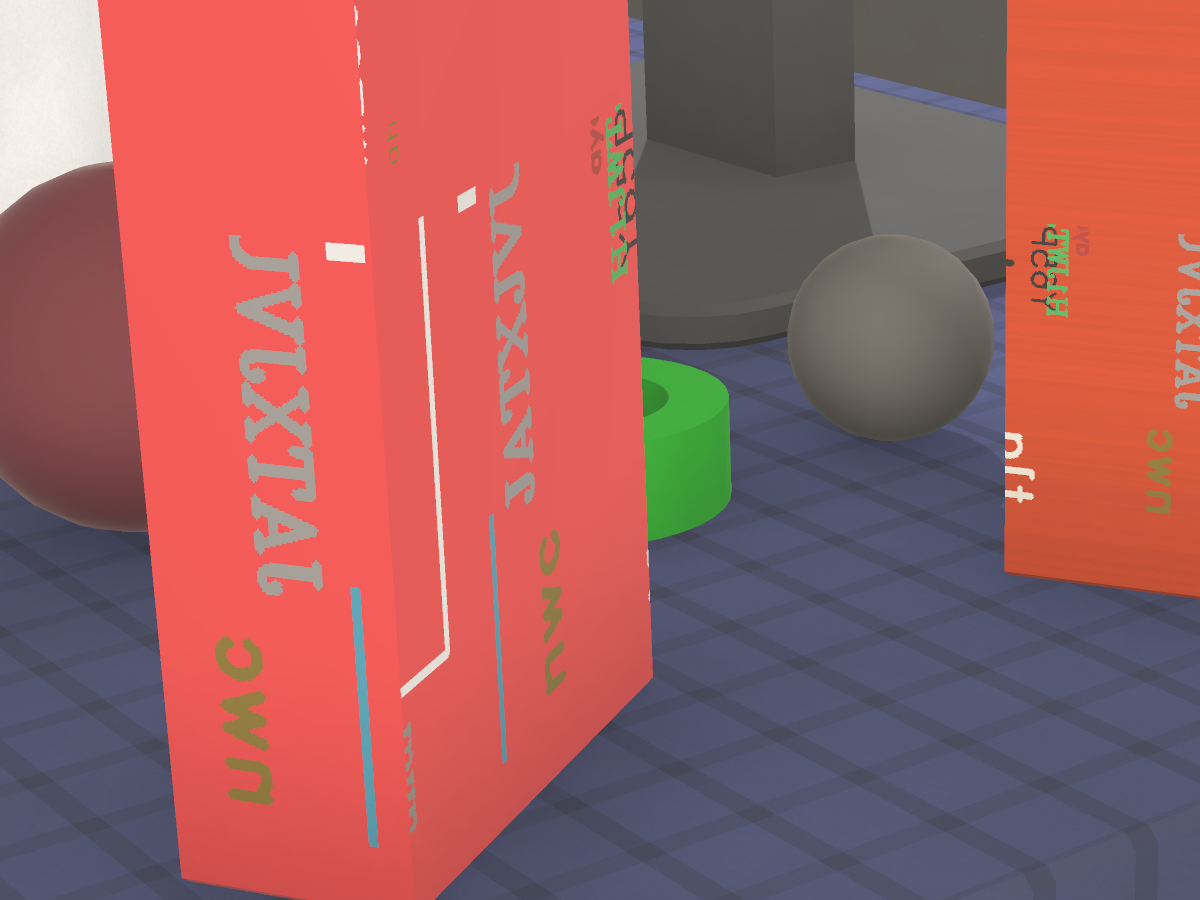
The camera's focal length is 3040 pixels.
The ball at 890,337 appears at a camera distance of 56.7 cm.
Pixel 1070,67 sits 48.8 cm from the camera.
Comparing pixel 811,180 and pixel 75,189, the more distant object is pixel 811,180.
From where the picture was taken, pixel 410,515 is about 39.8 cm away.
